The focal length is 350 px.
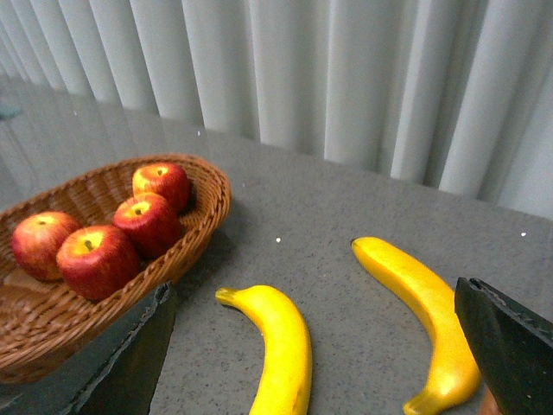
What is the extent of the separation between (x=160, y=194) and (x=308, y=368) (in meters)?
0.274

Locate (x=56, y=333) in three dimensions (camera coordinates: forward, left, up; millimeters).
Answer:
(263, 170, -94)

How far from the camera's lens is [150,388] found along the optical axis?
0.277ft

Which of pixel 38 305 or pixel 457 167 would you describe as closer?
pixel 38 305

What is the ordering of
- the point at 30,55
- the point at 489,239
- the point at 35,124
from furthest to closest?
the point at 30,55, the point at 35,124, the point at 489,239

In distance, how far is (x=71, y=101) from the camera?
1021 mm

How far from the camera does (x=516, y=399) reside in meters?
0.078

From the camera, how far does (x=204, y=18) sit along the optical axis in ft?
1.942

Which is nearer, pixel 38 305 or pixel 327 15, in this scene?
pixel 38 305

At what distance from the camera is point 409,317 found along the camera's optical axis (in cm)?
33.4

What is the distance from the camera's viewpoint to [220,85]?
66.3cm

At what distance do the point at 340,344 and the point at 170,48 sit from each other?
645 millimetres

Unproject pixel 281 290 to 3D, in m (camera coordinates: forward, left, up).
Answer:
(0.373, -0.004, -0.086)

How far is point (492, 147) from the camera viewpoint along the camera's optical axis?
46.1cm

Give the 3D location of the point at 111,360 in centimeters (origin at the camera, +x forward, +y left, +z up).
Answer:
(6.9, 3.3, -3.0)

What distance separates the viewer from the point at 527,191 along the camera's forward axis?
0.461 meters

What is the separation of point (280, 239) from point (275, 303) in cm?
13.9

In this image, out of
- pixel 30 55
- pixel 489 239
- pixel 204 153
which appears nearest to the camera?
pixel 489 239

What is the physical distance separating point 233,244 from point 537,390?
1.271 ft

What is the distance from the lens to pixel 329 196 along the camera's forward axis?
52.4cm

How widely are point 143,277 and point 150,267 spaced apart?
11mm

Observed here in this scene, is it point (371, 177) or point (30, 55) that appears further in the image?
point (30, 55)

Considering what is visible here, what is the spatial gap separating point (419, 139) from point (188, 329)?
40.5 cm
